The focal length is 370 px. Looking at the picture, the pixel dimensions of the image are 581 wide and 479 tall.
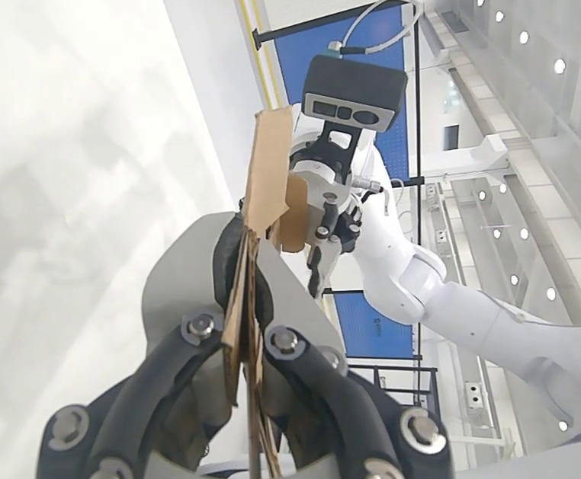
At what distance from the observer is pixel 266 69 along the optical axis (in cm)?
300.5

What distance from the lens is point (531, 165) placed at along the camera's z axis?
18.018 ft

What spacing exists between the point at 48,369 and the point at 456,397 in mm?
5929

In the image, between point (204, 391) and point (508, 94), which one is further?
point (508, 94)

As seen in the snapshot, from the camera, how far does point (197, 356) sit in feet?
0.27

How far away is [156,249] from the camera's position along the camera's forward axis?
447mm

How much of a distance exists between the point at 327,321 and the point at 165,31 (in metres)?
0.53

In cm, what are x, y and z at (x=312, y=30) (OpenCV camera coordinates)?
(16.6, -158.6, 278.4)

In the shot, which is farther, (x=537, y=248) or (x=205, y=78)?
(x=537, y=248)

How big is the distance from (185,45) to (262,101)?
4.128ft

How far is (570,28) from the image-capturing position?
4.59 meters

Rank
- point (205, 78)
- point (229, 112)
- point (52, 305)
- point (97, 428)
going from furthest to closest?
1. point (229, 112)
2. point (205, 78)
3. point (52, 305)
4. point (97, 428)

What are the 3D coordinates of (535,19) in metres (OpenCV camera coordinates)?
(3.326, -2.985, 5.137)

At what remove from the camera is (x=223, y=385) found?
9.1 centimetres

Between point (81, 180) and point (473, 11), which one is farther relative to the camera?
point (473, 11)

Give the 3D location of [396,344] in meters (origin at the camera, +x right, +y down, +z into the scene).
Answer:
(1.362, 1.363, 4.871)

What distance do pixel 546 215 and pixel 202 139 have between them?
5.76 metres

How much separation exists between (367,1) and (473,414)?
201.37 inches

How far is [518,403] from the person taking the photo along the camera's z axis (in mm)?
4967

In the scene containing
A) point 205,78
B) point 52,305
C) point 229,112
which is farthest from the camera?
point 229,112

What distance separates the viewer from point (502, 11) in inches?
225.18

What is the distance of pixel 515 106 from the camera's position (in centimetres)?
583.9

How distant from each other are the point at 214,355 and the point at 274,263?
40 mm
